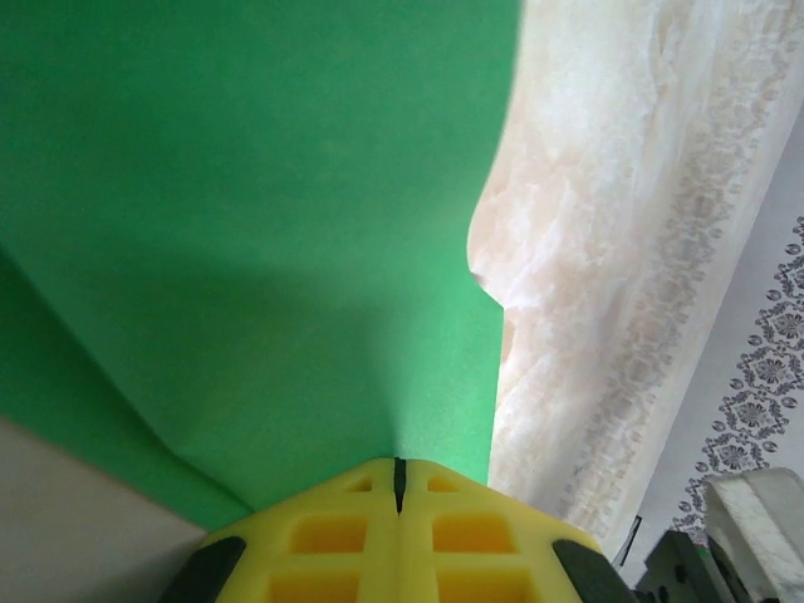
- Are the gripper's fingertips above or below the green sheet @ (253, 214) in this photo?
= below
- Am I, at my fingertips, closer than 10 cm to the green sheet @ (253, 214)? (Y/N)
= Y
